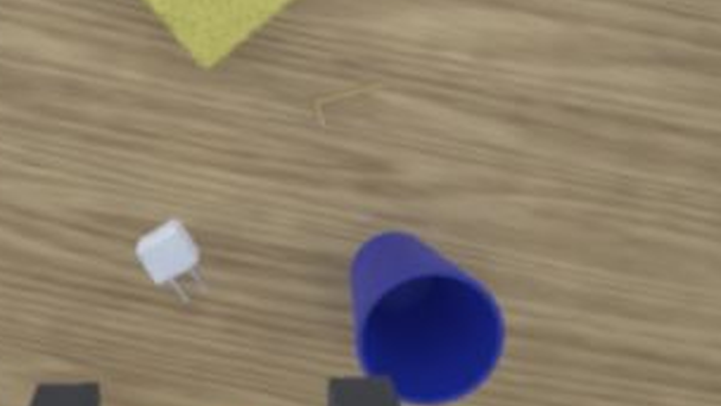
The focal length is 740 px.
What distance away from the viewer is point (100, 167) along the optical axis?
0.404m

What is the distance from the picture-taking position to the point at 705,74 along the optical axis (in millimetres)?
450

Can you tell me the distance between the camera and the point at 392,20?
0.409 metres

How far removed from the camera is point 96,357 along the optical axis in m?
0.438

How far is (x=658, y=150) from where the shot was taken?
1.505 feet

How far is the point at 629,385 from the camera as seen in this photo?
0.503 meters

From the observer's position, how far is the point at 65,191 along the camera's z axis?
404 mm
